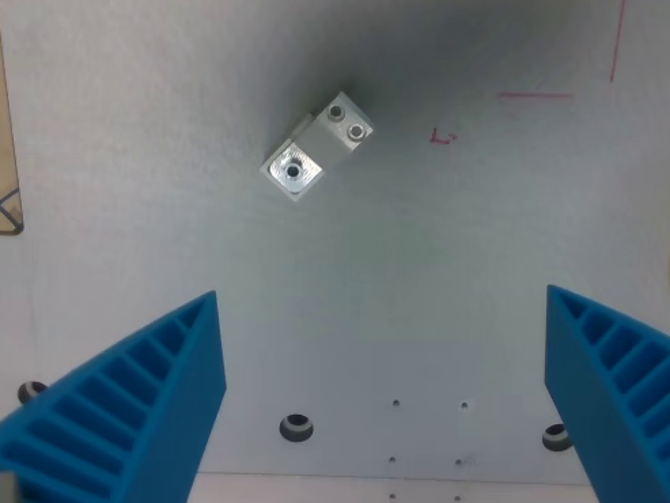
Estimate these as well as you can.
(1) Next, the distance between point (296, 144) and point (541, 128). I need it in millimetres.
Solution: Approximately 112 mm.
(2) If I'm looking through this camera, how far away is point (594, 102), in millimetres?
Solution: Approximately 367 mm.
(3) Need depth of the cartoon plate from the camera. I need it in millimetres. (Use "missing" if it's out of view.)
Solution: missing
